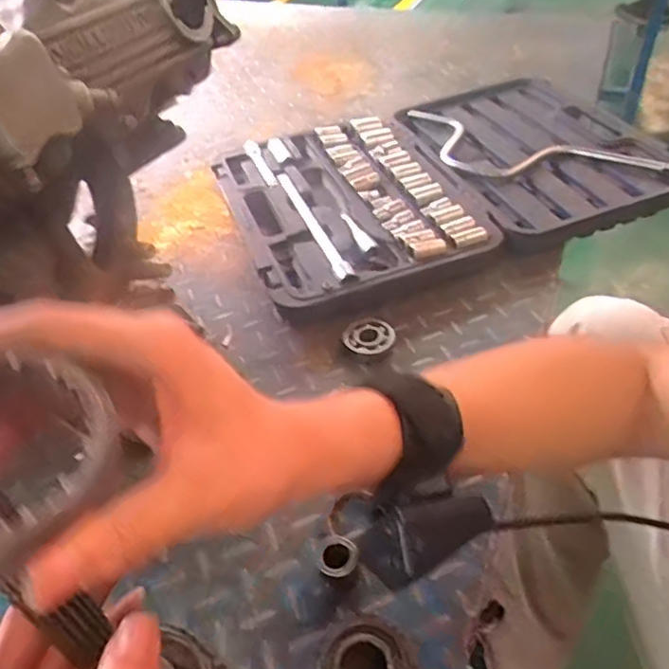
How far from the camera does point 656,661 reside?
49.9 cm

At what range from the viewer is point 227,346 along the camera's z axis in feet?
2.097

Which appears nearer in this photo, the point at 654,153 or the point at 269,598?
the point at 269,598

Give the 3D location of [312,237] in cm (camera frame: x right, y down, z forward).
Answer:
(-2.7, -11.8, 70.6)

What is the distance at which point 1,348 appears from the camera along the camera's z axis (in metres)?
0.191

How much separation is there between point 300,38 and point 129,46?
1.028 meters

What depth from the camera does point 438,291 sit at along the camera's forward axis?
66.3 centimetres

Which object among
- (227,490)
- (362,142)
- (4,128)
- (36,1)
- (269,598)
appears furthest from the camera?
(362,142)

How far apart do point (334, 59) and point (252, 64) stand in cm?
18.1

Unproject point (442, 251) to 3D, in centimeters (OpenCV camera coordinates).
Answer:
(12.2, -9.4, 66.3)

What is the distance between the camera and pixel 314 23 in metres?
1.412

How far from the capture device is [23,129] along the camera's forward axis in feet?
1.042

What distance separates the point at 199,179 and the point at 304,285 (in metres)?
0.376

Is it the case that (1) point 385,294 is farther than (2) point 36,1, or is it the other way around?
(1) point 385,294

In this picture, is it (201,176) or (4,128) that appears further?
(201,176)

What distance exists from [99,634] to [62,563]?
97mm

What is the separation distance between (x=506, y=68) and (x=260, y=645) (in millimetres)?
1066

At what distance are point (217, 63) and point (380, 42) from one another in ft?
1.296

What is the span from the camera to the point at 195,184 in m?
0.905

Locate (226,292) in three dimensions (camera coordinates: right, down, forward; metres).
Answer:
(-0.130, -0.051, 0.704)

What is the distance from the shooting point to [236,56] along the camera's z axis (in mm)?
1260

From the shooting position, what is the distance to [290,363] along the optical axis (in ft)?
2.030

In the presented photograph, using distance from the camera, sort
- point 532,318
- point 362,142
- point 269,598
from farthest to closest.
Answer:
point 362,142 > point 532,318 > point 269,598
